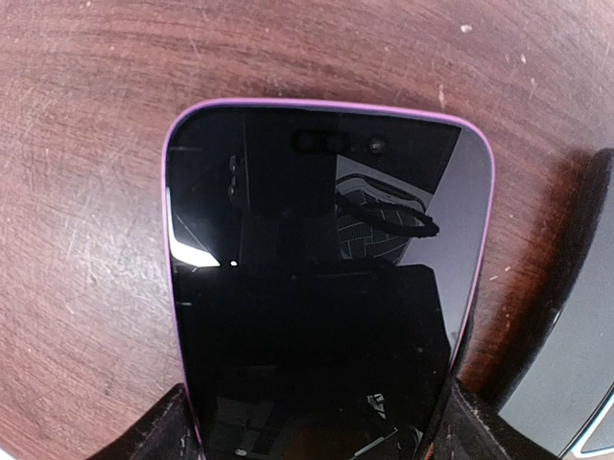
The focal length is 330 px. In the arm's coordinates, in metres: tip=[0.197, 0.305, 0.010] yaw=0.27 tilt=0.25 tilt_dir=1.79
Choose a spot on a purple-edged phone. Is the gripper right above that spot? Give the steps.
Purple-edged phone: at (324, 222)
Where the gripper would land: (317, 401)
Offset right in the picture ≈ 0.003 m
Offset up in the picture ≈ 0.057 m
Picture right, in the arm's axes = (cos(yaw), sin(yaw)) = (cos(0.27), sin(0.27)) = (0.964, 0.267)
Picture up, in the arm's axes = (-sin(yaw), cos(yaw)) = (-0.267, 0.964)
Move = offset right · picture right + offset up · picture up = 0.003 · (0.964, 0.267) + 0.057 · (-0.267, 0.964) = (-0.012, 0.056) m
Goal = tip + move = (0.197, 0.305) + (-0.012, 0.056) = (0.185, 0.361) m
Distance to move = √((-0.012)² + 0.056²) = 0.057 m
Lined up (within 0.02 m)? 0.057 ≥ 0.02, so no
